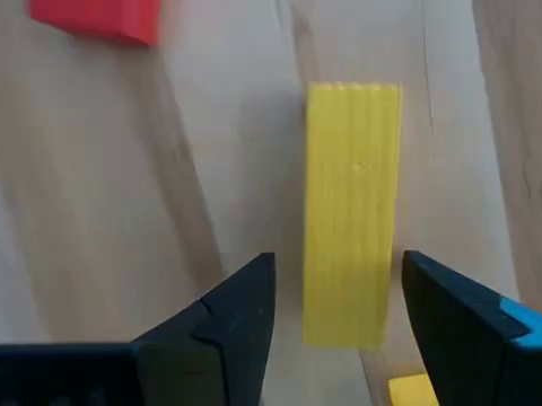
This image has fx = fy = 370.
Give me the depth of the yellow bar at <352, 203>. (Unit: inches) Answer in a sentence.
The distance from the camera to the yellow bar at <352, 203> is 3.7 inches.
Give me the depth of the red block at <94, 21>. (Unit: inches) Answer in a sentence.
The distance from the camera to the red block at <94, 21> is 3.7 inches.
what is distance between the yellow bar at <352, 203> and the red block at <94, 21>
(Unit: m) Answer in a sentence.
The 3D distance between the yellow bar at <352, 203> and the red block at <94, 21> comes to 0.082 meters.
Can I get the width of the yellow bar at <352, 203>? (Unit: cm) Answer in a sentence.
To fit around the yellow bar at <352, 203>, the fingers should spread 2.3 centimeters.
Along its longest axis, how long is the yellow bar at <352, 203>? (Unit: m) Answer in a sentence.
The longest visible dimension of the yellow bar at <352, 203> is 0.070 meters.
